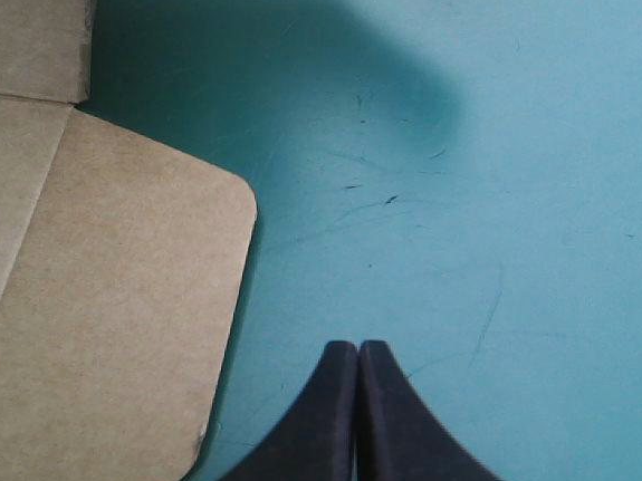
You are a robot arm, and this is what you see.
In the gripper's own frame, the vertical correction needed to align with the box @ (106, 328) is 0.04 meters down.
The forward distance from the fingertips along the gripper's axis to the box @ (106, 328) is 0.08 meters.
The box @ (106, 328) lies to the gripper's left.
